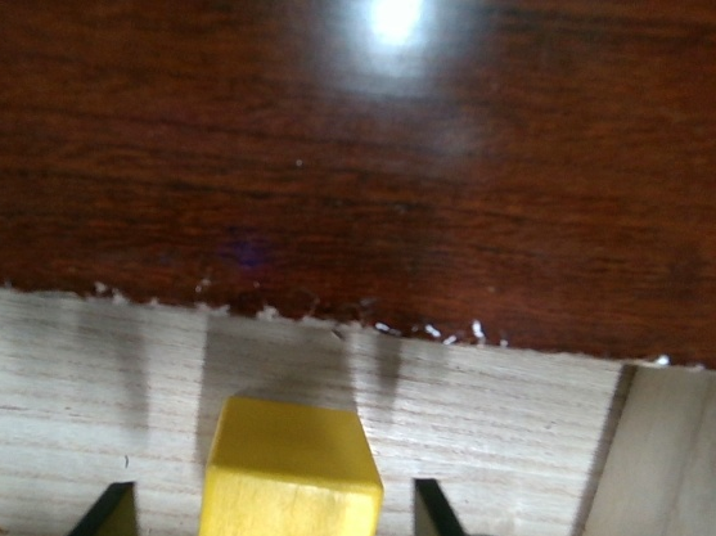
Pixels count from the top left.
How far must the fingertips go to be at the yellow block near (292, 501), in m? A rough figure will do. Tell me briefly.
The straight-line distance between the gripper tips and the yellow block near (292, 501) is 0.04 m.
